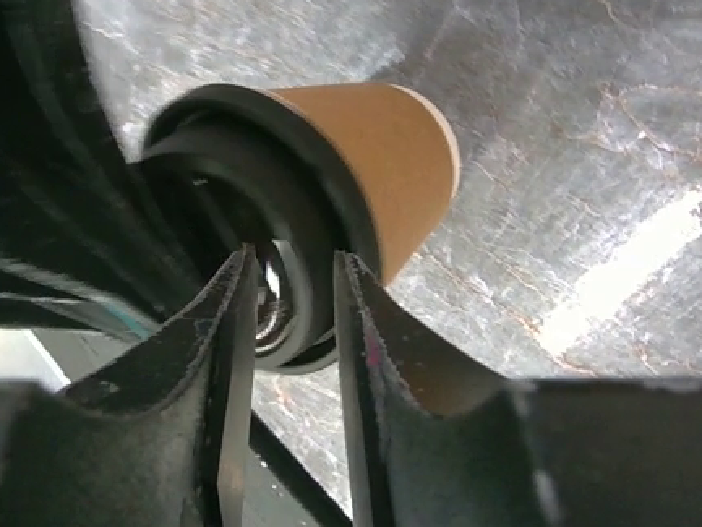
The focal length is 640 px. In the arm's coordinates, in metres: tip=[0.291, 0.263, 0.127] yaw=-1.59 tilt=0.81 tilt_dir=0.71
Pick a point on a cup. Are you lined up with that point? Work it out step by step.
Cup: at (394, 167)
Spot straight below the gripper: (347, 235)
Offset right in the picture: about -0.001 m
Offset up in the picture: about 0.011 m
Picture right, in the arm's axes = (cos(yaw), sin(yaw)) = (cos(-1.59), sin(-1.59)) = (-0.019, -1.000)
Picture up, in the arm's axes = (-sin(yaw), cos(yaw)) = (1.000, -0.019)
Move = offset right * picture right + offset up * picture up = -0.001 * (-0.019, -1.000) + 0.011 * (1.000, -0.019) = (0.011, 0.001) m
New position = tip + move = (0.291, 0.263) + (0.011, 0.001) = (0.302, 0.264) m
Length of the move = sqrt(0.011^2 + 0.001^2) = 0.011 m
Lined up (within 0.02 m)? 0.011 < 0.02, so yes
